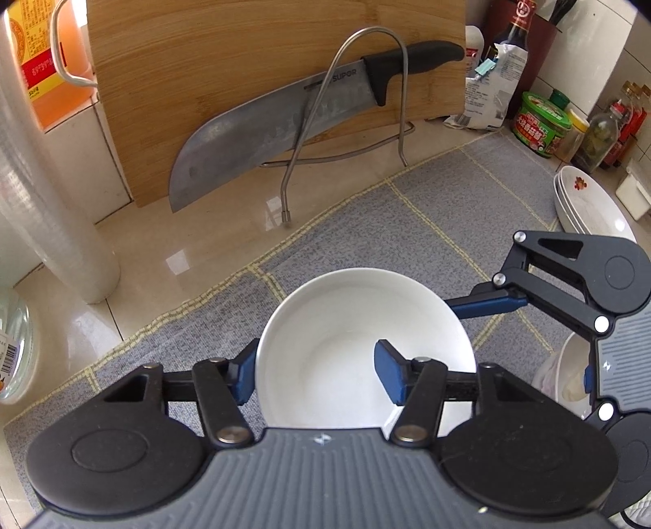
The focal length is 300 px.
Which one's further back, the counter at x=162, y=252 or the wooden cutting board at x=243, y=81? The counter
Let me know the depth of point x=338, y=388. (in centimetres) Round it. 16 centimetres
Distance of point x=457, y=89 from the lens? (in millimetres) 273 millimetres
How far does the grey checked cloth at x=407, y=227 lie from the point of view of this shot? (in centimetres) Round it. 26 centimetres
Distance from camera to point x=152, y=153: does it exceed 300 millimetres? No
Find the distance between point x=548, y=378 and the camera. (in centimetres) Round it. 15 centimetres
